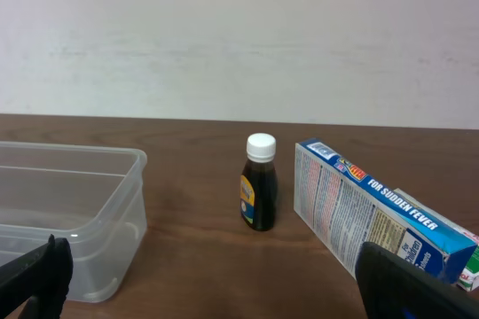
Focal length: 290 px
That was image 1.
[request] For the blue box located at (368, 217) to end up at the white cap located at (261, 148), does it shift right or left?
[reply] Left
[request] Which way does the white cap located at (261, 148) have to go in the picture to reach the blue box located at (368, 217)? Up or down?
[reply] Down
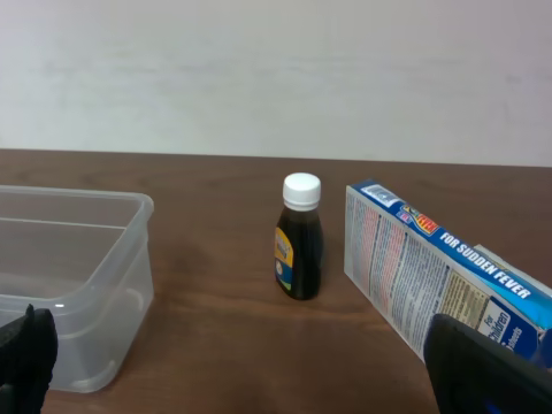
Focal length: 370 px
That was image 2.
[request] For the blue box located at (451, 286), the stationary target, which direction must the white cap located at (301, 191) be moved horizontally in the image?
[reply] Right
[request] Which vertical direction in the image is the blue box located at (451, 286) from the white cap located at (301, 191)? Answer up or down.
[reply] Down
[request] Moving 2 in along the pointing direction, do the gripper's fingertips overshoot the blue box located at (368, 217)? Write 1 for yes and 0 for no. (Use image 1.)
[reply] 0
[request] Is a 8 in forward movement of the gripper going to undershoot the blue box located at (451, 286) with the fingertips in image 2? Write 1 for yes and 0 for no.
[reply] 0
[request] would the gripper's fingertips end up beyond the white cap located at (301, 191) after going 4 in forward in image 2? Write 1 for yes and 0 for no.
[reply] 0
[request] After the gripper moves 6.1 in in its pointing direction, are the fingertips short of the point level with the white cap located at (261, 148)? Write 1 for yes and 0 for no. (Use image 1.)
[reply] 1
